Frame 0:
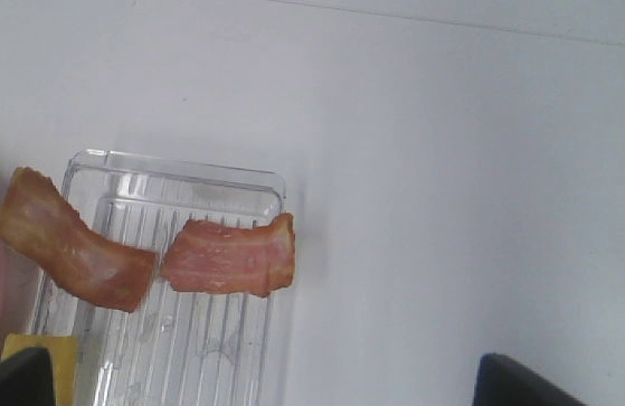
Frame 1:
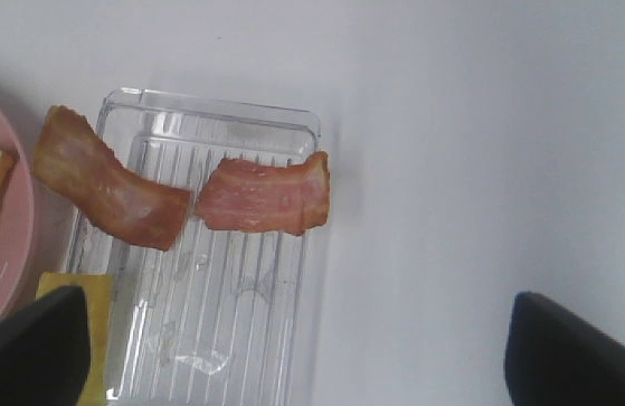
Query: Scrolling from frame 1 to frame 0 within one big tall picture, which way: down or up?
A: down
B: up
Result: B
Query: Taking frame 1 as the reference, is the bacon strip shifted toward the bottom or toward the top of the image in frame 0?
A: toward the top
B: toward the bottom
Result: B
